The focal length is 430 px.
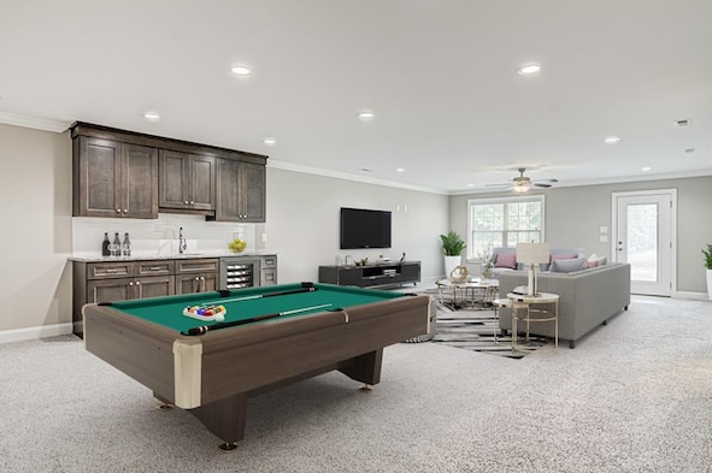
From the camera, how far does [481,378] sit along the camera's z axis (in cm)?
348

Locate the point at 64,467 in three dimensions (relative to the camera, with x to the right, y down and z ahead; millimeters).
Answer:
(-1444, 1146, 2170)

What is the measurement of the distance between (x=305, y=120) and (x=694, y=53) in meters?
3.39

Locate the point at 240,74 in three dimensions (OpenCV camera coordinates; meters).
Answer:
(-0.90, -1.27, 3.40)

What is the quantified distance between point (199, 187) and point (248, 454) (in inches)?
171

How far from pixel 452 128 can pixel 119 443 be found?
4.28 metres

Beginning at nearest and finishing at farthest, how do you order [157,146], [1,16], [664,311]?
[1,16] → [157,146] → [664,311]

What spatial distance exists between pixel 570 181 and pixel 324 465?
8919 millimetres

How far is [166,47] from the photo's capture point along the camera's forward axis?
116 inches

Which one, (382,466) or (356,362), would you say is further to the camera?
(356,362)

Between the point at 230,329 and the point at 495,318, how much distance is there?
4.45 metres

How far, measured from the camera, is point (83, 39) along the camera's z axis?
2828 millimetres

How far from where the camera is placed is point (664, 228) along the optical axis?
8323mm

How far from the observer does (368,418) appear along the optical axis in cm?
272

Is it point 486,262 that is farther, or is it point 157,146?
point 486,262

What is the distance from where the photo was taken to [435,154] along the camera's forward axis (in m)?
6.53

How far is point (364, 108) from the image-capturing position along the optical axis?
14.2ft

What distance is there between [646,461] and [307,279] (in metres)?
5.87

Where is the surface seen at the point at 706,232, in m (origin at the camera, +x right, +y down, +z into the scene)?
(6.42, -0.07, 7.86)

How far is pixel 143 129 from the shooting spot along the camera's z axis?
515 centimetres

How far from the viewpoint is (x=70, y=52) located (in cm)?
303

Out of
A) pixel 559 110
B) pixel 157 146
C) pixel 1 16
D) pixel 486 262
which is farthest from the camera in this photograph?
pixel 486 262

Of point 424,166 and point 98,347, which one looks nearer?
point 98,347
